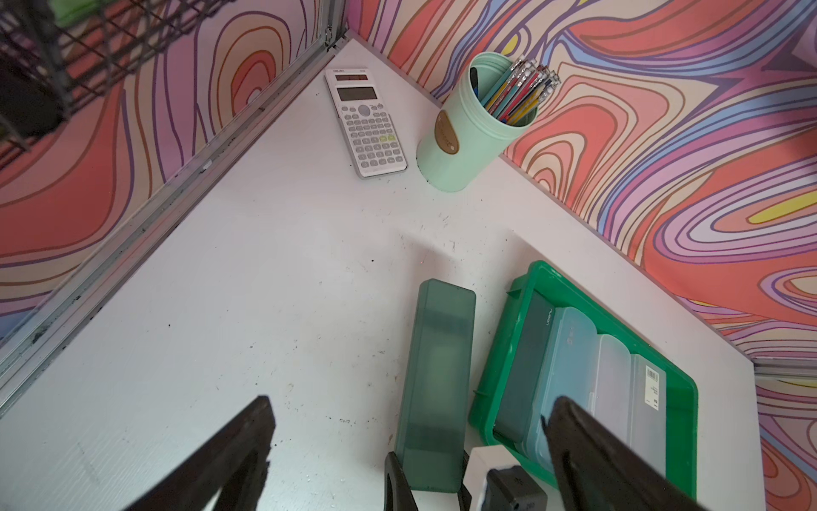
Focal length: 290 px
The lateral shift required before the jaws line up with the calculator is 2.5 inches left.
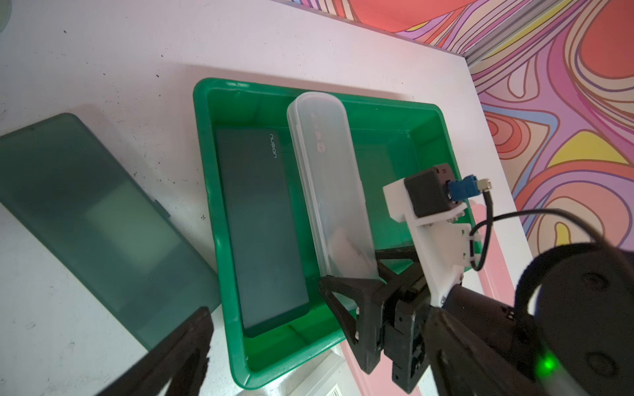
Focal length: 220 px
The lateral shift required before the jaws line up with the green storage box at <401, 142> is 6.0 inches right.
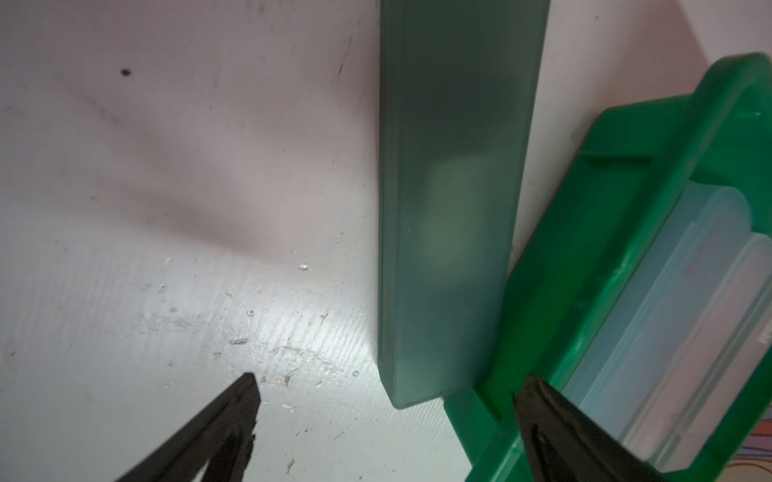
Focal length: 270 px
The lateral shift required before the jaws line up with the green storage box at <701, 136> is 5.3 inches right.
